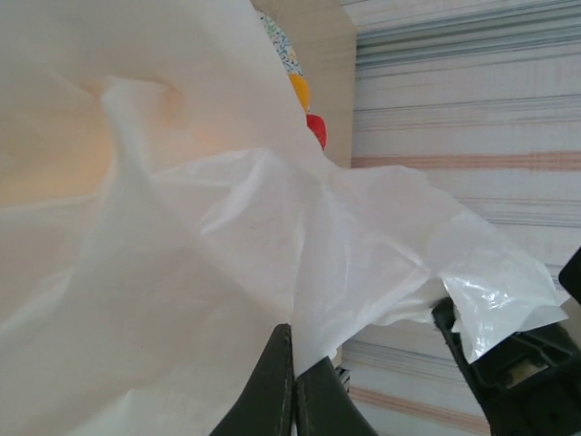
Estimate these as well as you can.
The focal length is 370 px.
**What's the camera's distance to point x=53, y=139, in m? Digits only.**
0.241

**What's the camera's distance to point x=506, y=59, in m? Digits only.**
0.696

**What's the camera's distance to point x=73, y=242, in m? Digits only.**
0.248

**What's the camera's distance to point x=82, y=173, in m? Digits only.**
0.255

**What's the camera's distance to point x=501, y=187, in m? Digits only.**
0.711

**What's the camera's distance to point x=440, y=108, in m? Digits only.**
0.755

